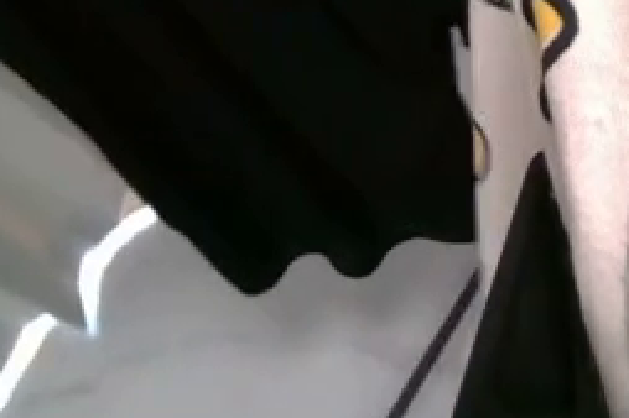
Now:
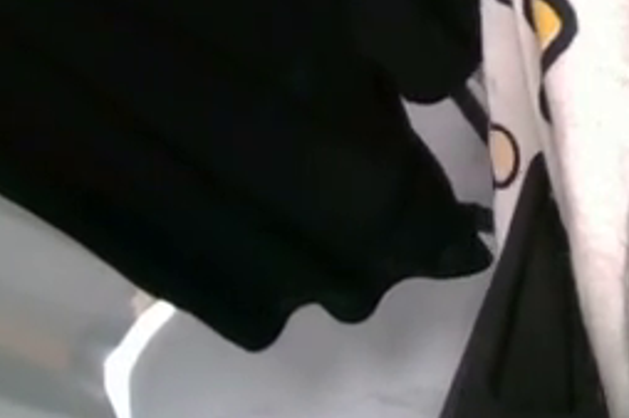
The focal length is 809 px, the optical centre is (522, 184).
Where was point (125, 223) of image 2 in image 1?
[154, 125]
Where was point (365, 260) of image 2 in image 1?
[379, 214]
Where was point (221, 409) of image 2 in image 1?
[195, 327]
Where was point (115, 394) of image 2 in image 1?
[86, 290]
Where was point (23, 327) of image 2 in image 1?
[11, 209]
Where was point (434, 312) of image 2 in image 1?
[425, 270]
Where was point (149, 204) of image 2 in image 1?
[184, 110]
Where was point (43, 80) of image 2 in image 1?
out of view
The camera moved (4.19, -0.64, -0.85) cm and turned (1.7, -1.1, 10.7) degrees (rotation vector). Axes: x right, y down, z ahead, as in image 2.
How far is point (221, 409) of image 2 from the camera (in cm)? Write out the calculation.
Same point in image 1: (195, 327)
Lens distortion: small
With the camera's turn undone = (195, 327) rotated by (-1.7, 1.1, -10.7) degrees = (245, 408)
Parallax in x = 245 - 221 = 24 px
Pixels from centre = 245 - 522 = -277 px
Depth = (focal length * move right - pixels from centre * move ahead) / parallax = (809 * 4.19 - (-277) * (-0.85)) / 24 = (3389.71 - 235.45) / 24 = 3154.26 / 24 = 131.4 cm
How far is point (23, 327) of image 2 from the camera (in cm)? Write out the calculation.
Same point in image 1: (11, 209)
Lens distortion: too large to triangulate
Depth ~ 123.4 cm
